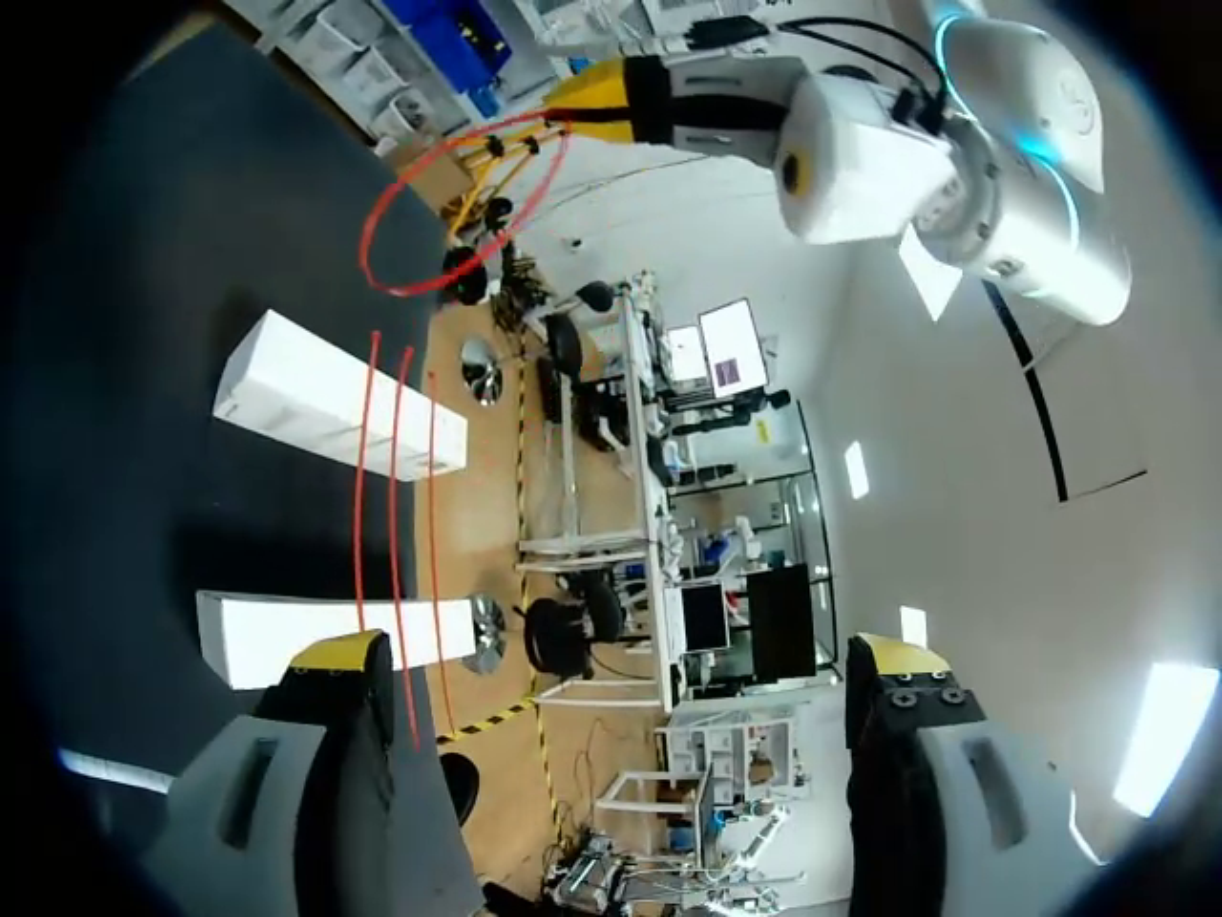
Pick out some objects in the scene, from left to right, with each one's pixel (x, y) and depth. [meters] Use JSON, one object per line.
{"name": "cardboard box", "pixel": [445, 178], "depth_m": 1.081}
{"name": "black office chair", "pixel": [558, 635], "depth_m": 1.573}
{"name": "black office chair", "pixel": [566, 356], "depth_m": 1.825}
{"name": "white desk", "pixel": [571, 551], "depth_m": 2.388}
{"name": "computer monitor", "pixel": [684, 342], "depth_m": 2.494}
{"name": "computer monitor", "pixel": [705, 619], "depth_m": 1.953}
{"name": "white shelf", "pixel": [722, 742], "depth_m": 3.507}
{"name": "computer monitor", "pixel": [734, 354], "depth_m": 2.336}
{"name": "cardboard box", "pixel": [760, 768], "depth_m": 3.245}
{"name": "computer monitor", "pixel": [779, 600], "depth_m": 1.915}

